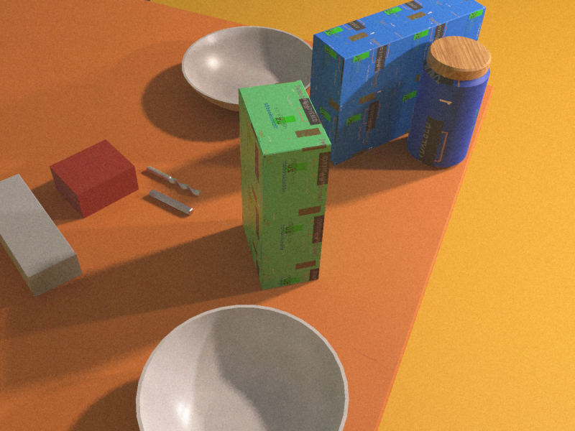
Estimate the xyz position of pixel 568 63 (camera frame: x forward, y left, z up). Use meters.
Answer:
(2.270, -0.944, 0.510)

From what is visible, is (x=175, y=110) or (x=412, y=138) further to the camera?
(x=175, y=110)

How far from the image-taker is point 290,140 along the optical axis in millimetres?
569

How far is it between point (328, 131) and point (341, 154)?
35mm

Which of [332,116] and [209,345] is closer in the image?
[209,345]

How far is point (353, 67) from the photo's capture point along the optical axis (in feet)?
2.381

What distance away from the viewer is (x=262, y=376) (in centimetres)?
61.4

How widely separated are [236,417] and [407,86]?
17.11 inches

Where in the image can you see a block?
(34, 239)

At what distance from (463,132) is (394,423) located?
776 mm

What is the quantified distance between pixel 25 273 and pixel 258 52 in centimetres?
46.5

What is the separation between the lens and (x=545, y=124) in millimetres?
2041

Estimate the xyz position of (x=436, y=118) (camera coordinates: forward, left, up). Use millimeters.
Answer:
(768, -169, 110)

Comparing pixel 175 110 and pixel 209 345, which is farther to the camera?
pixel 175 110

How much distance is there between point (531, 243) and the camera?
1709mm

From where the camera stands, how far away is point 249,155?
2.033ft

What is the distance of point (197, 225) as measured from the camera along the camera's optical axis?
74.7 centimetres

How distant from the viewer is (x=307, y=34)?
235.0 centimetres
